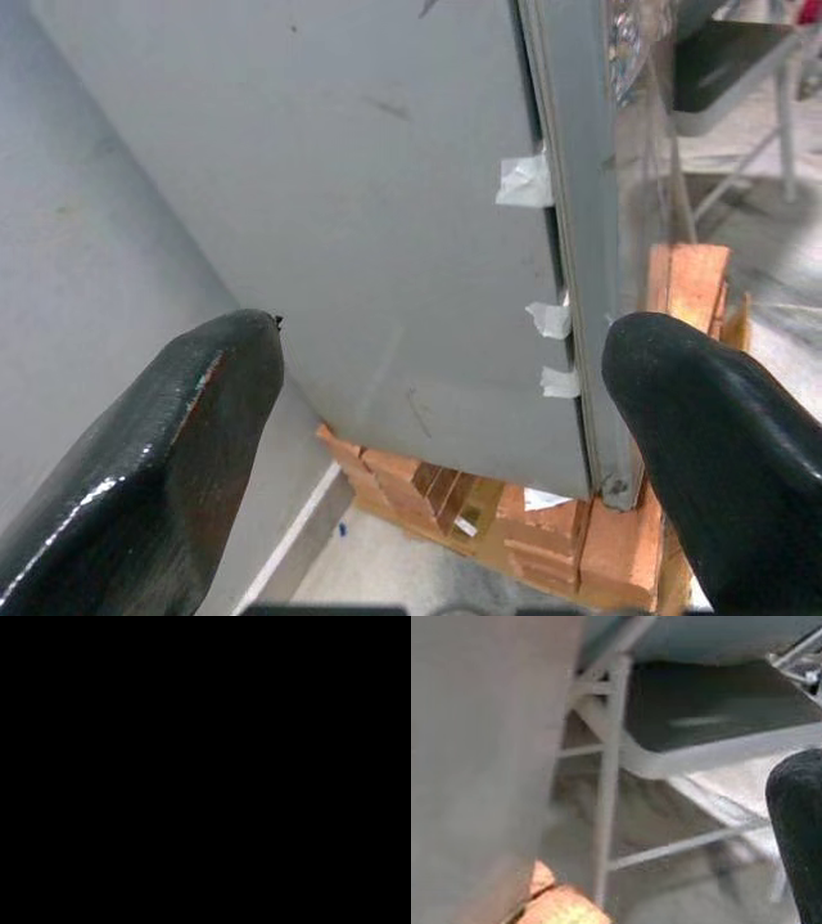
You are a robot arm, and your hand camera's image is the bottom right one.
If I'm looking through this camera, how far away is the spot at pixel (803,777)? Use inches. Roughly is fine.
4

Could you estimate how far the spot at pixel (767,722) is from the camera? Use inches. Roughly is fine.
37

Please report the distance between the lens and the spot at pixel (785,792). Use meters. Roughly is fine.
0.10

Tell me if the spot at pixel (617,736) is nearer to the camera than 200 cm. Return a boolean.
True

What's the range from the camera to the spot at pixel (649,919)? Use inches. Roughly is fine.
42

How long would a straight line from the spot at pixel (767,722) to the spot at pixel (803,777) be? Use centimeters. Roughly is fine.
87

